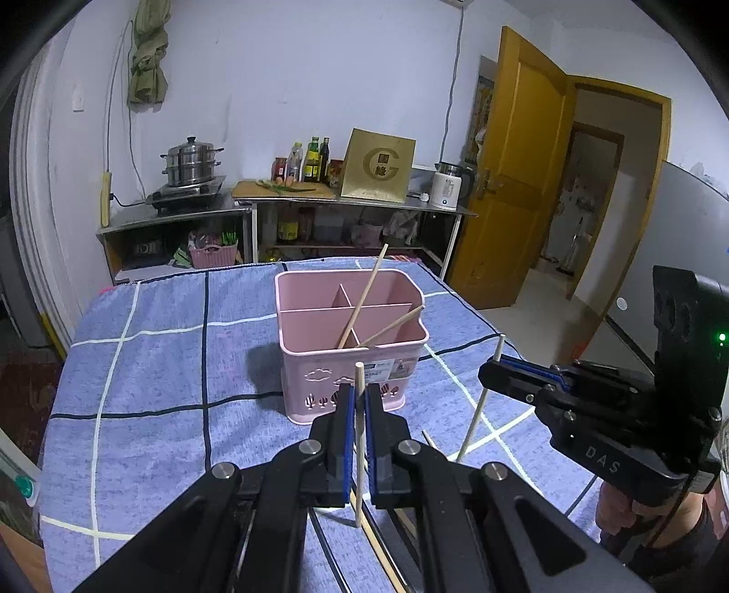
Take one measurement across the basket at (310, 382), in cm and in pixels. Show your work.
Real size ~ 15.1 cm
Edges: (281, 349), (428, 338)
Apparent size = sqrt((428 - 281)**2 + (349 - 338)**2) = 147 px
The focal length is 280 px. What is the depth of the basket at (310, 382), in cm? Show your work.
Depth = focal length * real size / apparent size = 280 * 15.1 / 147 = 28.8 cm
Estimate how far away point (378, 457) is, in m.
0.076
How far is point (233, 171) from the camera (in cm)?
125.3
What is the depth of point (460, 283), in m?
1.693
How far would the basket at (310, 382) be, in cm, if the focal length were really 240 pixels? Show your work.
Depth = focal length * real size / apparent size = 240 * 15.1 / 147 = 24.7 cm
